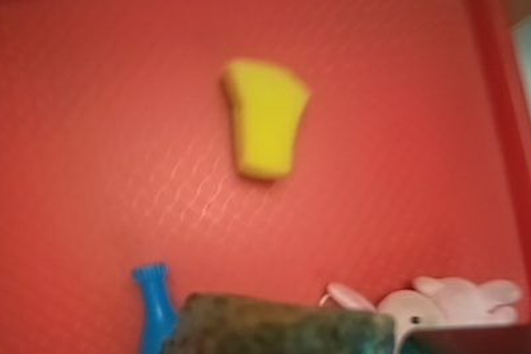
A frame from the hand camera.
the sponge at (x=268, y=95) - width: 4 cm.
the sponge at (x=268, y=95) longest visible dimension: 6 cm.
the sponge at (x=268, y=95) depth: 23 cm.
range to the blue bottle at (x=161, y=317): 22 cm.
